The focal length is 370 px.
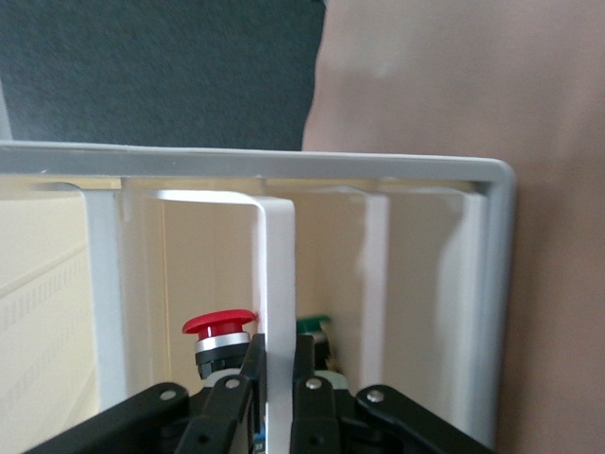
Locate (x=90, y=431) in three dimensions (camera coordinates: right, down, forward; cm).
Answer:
(-5.6, 5.3, 9.5)

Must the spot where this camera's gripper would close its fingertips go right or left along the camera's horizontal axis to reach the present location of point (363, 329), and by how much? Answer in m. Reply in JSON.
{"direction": "right", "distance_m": 0.044}

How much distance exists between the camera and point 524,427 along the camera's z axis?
213mm

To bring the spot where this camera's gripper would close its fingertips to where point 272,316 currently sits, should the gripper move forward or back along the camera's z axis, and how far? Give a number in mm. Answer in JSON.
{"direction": "back", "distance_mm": 20}

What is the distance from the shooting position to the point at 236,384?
0.387 feet

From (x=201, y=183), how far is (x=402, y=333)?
0.615ft

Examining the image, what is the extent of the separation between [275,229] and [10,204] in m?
0.199

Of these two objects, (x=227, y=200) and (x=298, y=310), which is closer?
(x=227, y=200)

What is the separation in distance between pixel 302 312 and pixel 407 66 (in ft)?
0.780

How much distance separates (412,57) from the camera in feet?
1.051

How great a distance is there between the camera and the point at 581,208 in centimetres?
18.2

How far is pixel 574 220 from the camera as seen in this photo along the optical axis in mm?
185

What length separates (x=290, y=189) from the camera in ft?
0.616

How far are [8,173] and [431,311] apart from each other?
0.243m

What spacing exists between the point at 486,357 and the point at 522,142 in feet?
0.432

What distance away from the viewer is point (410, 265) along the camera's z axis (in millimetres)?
258

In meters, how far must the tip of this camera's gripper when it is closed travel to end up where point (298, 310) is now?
0.154

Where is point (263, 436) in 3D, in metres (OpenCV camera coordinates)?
(-0.017, 0.085, 0.150)

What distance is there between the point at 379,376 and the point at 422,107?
0.219 meters

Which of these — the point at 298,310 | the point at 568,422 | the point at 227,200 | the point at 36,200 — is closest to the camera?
the point at 227,200

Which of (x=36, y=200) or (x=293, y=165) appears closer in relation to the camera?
(x=293, y=165)

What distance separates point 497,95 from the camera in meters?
0.232

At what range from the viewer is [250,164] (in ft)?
0.542

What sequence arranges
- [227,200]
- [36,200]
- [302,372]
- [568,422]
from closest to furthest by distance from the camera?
[302,372], [227,200], [568,422], [36,200]

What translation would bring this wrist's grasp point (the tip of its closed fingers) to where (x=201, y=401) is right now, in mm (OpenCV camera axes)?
(-23, -7, -47)

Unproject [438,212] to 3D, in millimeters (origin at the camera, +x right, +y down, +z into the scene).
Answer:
(85, -12, 233)

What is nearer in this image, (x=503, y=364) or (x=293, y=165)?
(x=293, y=165)
